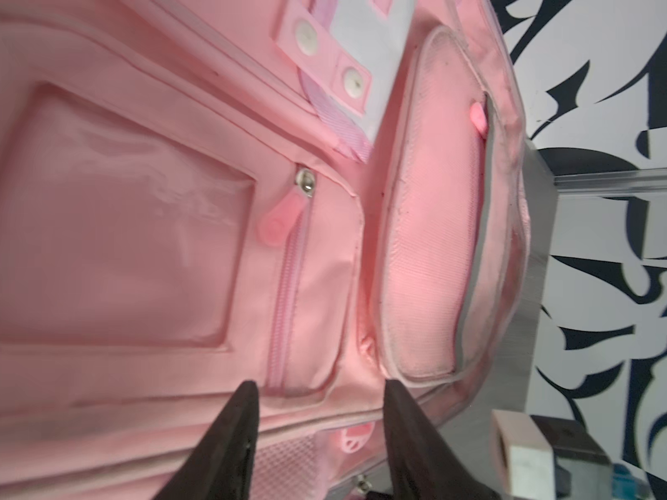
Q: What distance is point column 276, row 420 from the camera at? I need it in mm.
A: Close to 134 mm.
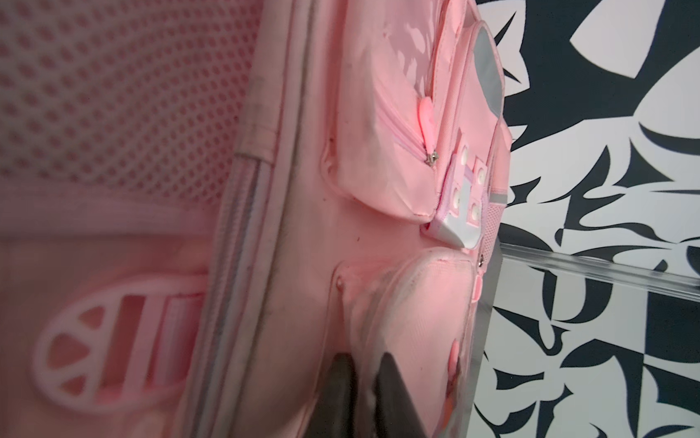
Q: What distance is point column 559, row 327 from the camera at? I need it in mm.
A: Close to 659 mm.
